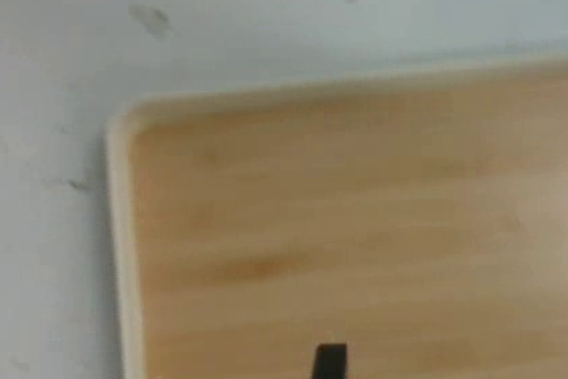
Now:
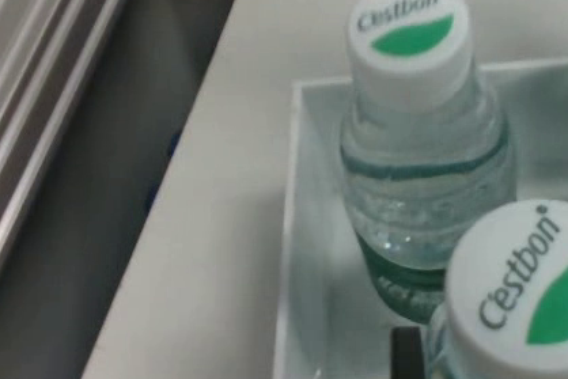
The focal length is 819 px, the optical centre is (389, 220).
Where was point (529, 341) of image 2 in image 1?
out of view
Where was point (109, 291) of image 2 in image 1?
out of view
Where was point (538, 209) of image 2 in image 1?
out of view
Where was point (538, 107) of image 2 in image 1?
out of view
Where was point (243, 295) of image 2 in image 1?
out of view
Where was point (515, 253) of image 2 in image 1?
out of view
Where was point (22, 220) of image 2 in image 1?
out of view
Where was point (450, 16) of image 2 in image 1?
out of view
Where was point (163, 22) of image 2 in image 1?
out of view
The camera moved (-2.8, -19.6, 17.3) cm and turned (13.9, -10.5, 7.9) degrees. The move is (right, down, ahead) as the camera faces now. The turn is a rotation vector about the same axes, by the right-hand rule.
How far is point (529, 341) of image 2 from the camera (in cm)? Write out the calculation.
Match in image 1: out of view, so can't triangulate
Depth ≈ 13.7 cm
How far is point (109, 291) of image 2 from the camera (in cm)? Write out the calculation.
Match in image 1: out of view, so can't triangulate
Depth ≈ 78.8 cm
